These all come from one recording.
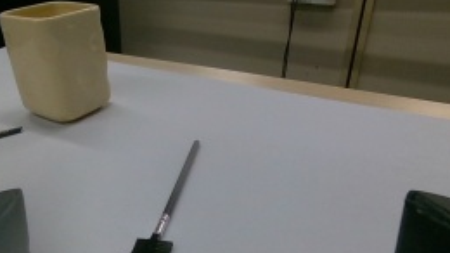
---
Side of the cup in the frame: left.
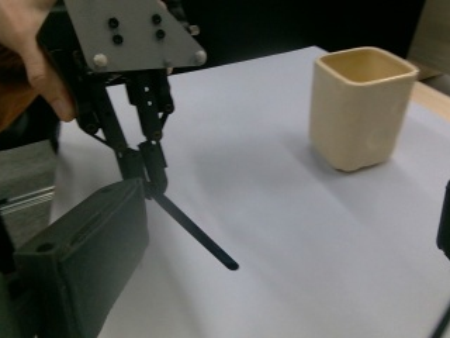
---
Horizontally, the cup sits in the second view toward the right.
